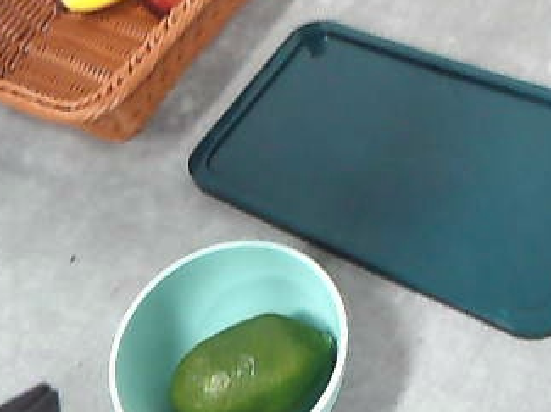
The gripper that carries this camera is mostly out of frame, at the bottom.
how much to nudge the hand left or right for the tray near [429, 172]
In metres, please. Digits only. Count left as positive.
-0.055
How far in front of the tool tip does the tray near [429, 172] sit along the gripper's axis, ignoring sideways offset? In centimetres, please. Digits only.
34.7
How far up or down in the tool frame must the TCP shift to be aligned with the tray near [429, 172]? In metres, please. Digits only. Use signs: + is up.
-0.069
